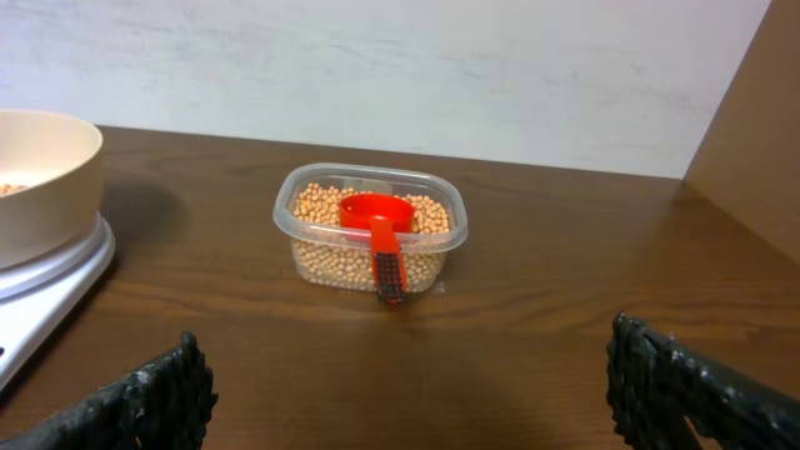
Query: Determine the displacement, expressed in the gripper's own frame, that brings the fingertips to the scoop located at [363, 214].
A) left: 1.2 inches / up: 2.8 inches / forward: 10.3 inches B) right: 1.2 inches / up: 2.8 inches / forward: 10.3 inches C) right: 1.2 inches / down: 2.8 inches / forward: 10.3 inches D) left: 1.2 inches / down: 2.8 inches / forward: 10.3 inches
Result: D
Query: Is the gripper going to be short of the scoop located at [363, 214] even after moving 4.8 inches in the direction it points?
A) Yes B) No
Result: A
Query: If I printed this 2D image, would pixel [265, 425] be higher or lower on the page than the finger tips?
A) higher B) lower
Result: B
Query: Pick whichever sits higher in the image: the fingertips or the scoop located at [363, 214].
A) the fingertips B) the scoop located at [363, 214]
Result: B
